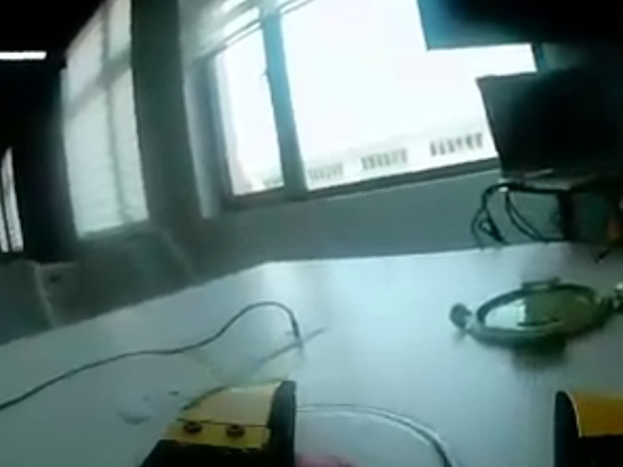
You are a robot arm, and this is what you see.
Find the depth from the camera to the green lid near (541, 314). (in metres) 0.43 meters
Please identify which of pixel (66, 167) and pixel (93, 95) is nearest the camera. Pixel (93, 95)
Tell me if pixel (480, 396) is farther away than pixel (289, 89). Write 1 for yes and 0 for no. 0
